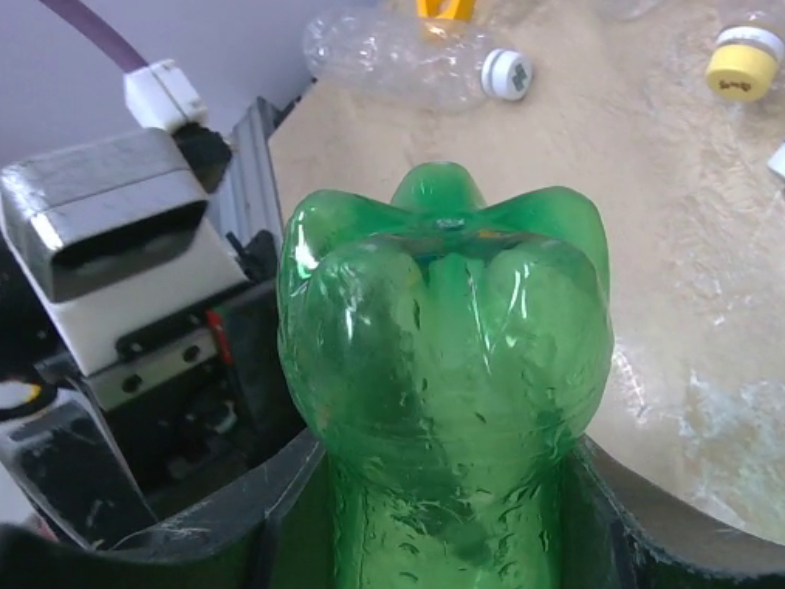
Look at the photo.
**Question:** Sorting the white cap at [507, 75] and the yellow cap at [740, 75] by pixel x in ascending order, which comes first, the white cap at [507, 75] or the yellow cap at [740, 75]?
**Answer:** The white cap

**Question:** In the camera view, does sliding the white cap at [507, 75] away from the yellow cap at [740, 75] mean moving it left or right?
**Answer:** Left

